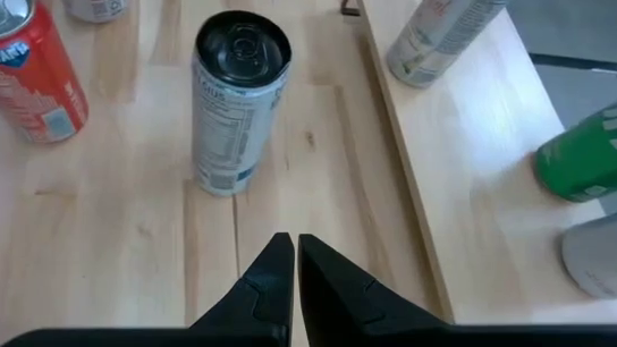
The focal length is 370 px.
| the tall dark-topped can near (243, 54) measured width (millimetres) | 51 |
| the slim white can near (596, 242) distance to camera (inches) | 11.4 |
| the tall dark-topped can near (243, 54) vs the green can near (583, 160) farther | green can |
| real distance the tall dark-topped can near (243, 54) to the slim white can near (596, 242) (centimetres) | 31.2 |
